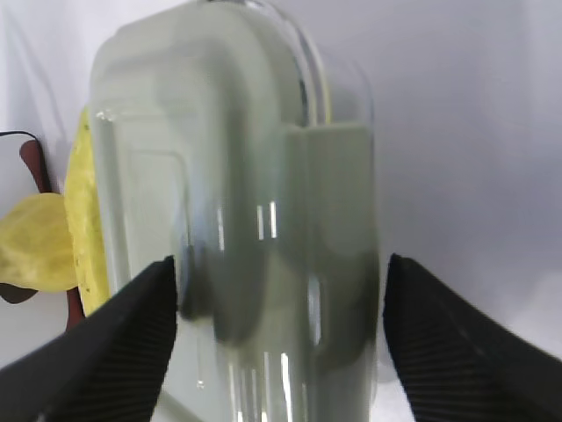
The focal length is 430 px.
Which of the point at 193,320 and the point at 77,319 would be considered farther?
the point at 77,319

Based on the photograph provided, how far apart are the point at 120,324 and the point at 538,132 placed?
0.107m

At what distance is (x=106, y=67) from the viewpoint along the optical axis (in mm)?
140

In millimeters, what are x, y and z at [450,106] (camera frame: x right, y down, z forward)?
(48, -25, 123)

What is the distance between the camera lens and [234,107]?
0.099 meters

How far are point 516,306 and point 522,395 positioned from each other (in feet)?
0.219

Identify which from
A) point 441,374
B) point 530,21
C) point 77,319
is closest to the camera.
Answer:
point 441,374

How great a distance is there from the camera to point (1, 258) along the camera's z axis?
282 millimetres

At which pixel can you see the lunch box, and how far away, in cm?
[238, 212], 10.3 cm

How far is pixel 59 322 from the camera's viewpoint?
346 millimetres

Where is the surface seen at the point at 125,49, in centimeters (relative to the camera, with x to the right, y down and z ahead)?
(-4.9, -4.5, 13.4)

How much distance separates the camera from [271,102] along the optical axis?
96mm

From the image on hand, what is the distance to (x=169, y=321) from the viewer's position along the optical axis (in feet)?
0.369

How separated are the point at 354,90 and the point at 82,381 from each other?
11.1cm

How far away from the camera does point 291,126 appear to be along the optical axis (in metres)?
0.096

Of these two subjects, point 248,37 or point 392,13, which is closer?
point 248,37

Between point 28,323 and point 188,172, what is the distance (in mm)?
294

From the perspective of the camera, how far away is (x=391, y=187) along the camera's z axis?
141 mm
